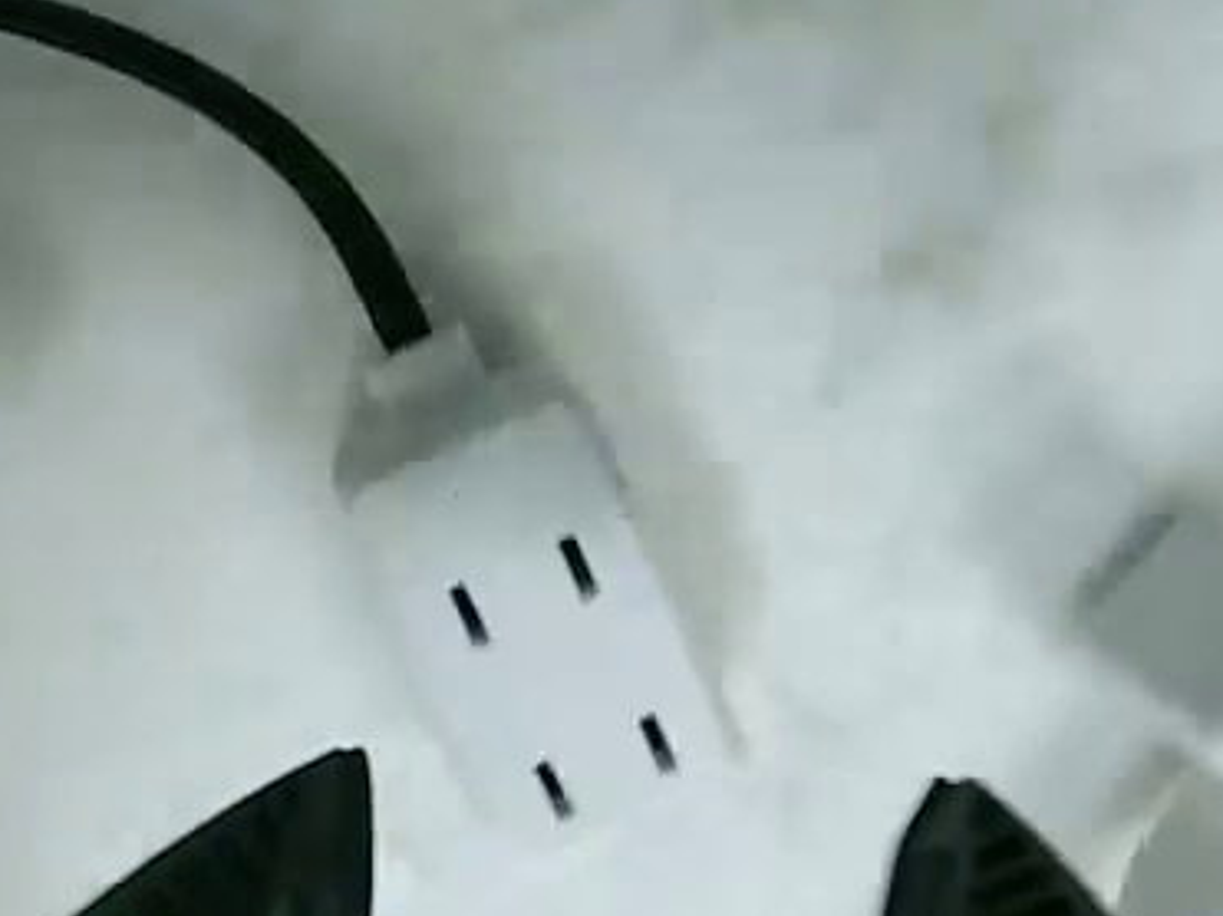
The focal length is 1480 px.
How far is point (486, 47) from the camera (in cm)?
14.5
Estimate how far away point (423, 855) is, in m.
0.18
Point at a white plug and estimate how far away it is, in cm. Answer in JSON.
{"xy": [519, 594], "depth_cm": 15.7}
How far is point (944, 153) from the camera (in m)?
0.15
